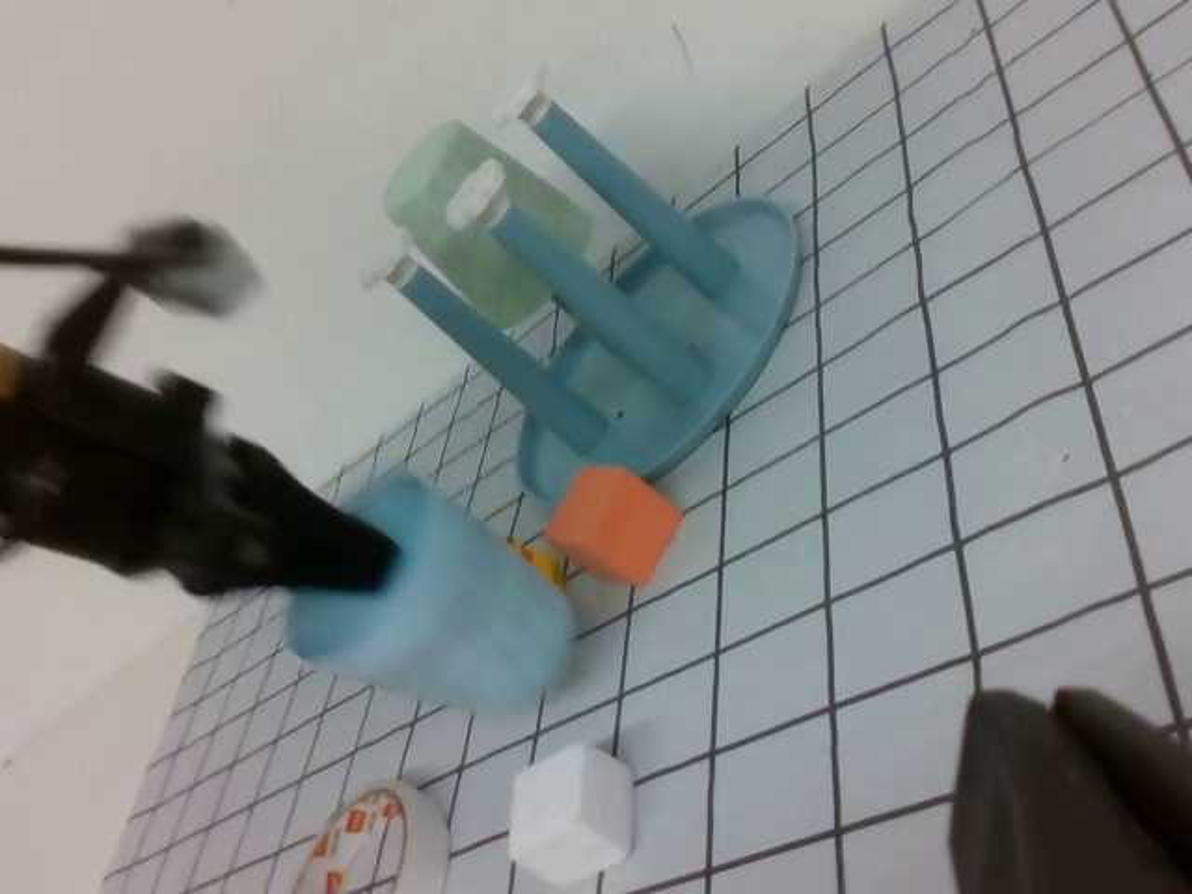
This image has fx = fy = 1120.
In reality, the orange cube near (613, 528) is 4.4 centimetres wide.
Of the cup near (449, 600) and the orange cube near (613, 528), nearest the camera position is the cup.
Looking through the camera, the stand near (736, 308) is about 48.3 centimetres away.
